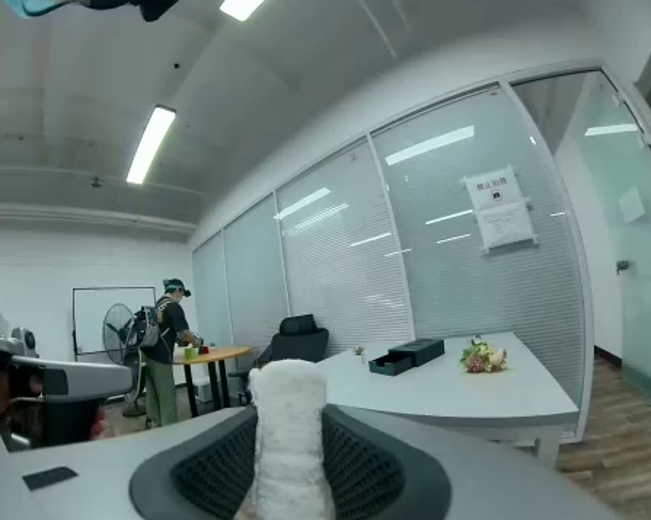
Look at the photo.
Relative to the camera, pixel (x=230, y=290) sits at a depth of 2.7 m.
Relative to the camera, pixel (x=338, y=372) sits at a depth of 0.9 m.
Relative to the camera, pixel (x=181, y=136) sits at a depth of 2.7 m.
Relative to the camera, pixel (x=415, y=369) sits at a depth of 0.8 m.
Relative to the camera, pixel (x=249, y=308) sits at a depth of 2.5 m.
